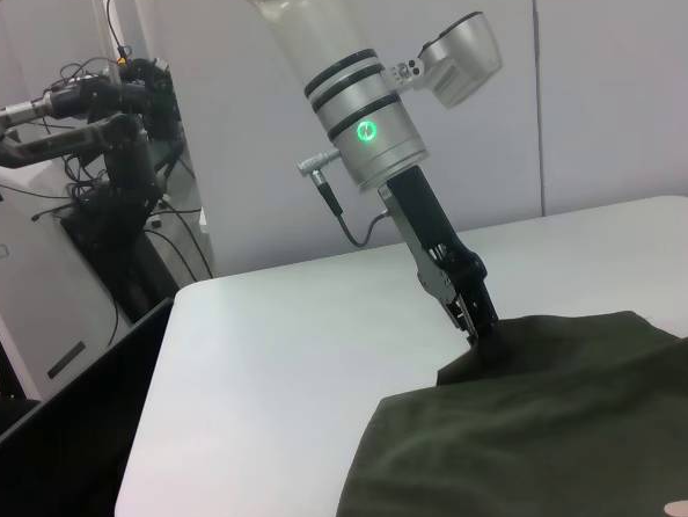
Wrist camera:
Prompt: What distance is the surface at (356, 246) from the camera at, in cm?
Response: 84.5 cm.

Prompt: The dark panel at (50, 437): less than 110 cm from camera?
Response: yes

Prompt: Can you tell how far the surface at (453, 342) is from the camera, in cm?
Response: 57.2 cm or so.

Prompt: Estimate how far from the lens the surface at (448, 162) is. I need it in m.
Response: Approximately 0.824 m.

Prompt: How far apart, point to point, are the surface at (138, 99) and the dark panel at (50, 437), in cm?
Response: Somewhere around 113.3 cm.

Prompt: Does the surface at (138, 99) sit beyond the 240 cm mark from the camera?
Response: no

